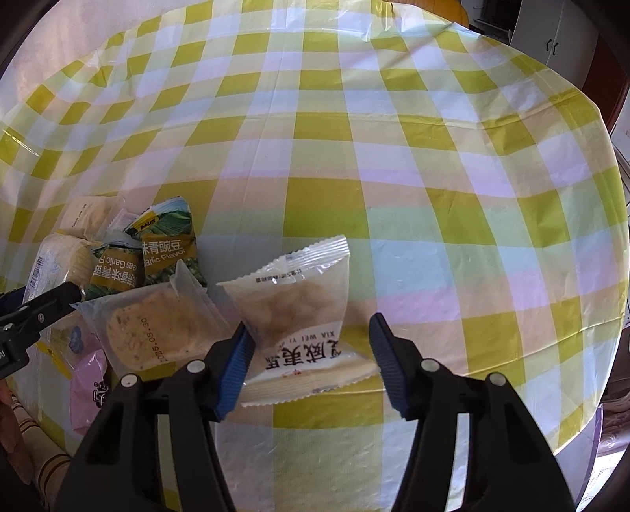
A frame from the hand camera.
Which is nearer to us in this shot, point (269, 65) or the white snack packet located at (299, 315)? The white snack packet located at (299, 315).
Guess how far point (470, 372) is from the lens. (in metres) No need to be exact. 0.11 m.
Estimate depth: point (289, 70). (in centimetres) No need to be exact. 27 cm.
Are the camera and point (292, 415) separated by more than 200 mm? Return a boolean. False
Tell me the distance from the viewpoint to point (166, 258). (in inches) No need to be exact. 5 in.
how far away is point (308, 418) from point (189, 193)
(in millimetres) 177 mm.
